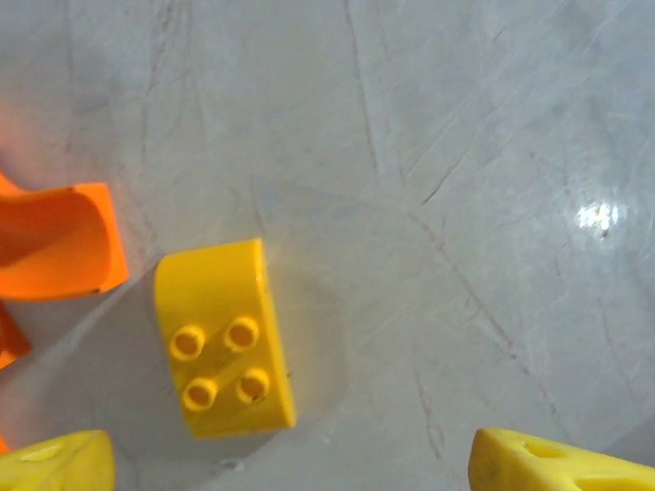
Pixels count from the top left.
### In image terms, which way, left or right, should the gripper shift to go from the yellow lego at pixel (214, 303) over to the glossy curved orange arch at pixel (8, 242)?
left

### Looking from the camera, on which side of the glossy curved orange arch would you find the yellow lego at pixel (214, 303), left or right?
right

